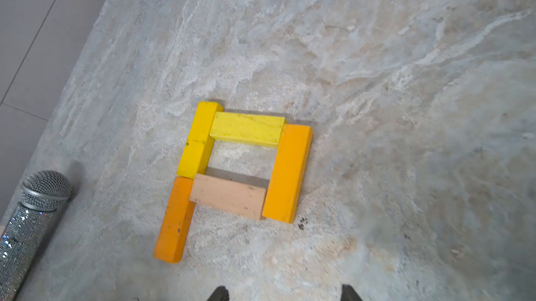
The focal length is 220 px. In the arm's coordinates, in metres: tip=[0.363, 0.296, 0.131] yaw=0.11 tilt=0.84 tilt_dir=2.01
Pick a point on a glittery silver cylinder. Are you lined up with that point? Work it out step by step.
Glittery silver cylinder: pixel (29, 224)
Where the gripper would land, going straight down: (325, 271)
Gap right in the picture: about -0.407 m
Gap up in the picture: about 0.045 m
Picture right, in the arm's axes = (cos(yaw), sin(yaw)) = (cos(0.11), sin(0.11)) = (0.994, 0.110)
Picture up, in the arm's axes = (-sin(yaw), cos(yaw)) = (-0.110, 0.994)
Move = gap right * picture right + gap up * picture up = -0.407 * (0.994, 0.110) + 0.045 * (-0.110, 0.994) = (-0.410, 0.000) m
Target = tip + move = (0.363, 0.296) + (-0.410, 0.000) = (-0.047, 0.296) m
Distance to move = sqrt((-0.410)^2 + 0.000^2) = 0.410 m
Lined up (within 0.02 m)? 0.410 >= 0.02, so no
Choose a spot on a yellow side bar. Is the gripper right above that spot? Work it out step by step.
Yellow side bar: pixel (197, 150)
Where the gripper would land, going straight down: (325, 271)
Gap right in the picture: about -0.144 m
Gap up in the picture: about 0.120 m
Picture right, in the arm's axes = (cos(yaw), sin(yaw)) = (cos(0.11), sin(0.11)) = (0.994, 0.110)
Picture up, in the arm's axes = (-sin(yaw), cos(yaw)) = (-0.110, 0.994)
Move = gap right * picture right + gap up * picture up = -0.144 * (0.994, 0.110) + 0.120 * (-0.110, 0.994) = (-0.156, 0.103) m
Target = tip + move = (0.363, 0.296) + (-0.156, 0.103) = (0.207, 0.399) m
Distance to move = sqrt((-0.156)^2 + 0.103^2) = 0.187 m
Lined up (within 0.02 m)? 0.187 >= 0.02, so no
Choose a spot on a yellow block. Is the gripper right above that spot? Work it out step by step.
Yellow block: pixel (289, 168)
Where the gripper would land, going straight down: (325, 271)
Gap right in the picture: about -0.029 m
Gap up in the picture: about 0.088 m
Picture right, in the arm's axes = (cos(yaw), sin(yaw)) = (cos(0.11), sin(0.11)) = (0.994, 0.110)
Picture up, in the arm's axes = (-sin(yaw), cos(yaw)) = (-0.110, 0.994)
Move = gap right * picture right + gap up * picture up = -0.029 * (0.994, 0.110) + 0.088 * (-0.110, 0.994) = (-0.039, 0.084) m
Target = tip + move = (0.363, 0.296) + (-0.039, 0.084) = (0.324, 0.380) m
Distance to move = sqrt((-0.039)^2 + 0.084^2) = 0.093 m
Lined up (within 0.02 m)? 0.093 >= 0.02, so no
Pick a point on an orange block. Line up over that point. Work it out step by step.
Orange block: pixel (177, 217)
Where the gripper would land, going straight down: (325, 271)
Gap right in the picture: about -0.163 m
Gap up in the picture: about 0.048 m
Picture right, in the arm's axes = (cos(yaw), sin(yaw)) = (cos(0.11), sin(0.11)) = (0.994, 0.110)
Picture up, in the arm's axes = (-sin(yaw), cos(yaw)) = (-0.110, 0.994)
Move = gap right * picture right + gap up * picture up = -0.163 * (0.994, 0.110) + 0.048 * (-0.110, 0.994) = (-0.167, 0.030) m
Target = tip + move = (0.363, 0.296) + (-0.167, 0.030) = (0.196, 0.326) m
Distance to move = sqrt((-0.167)^2 + 0.030^2) = 0.170 m
Lined up already (within 0.02 m)? 0.170 >= 0.02, so no
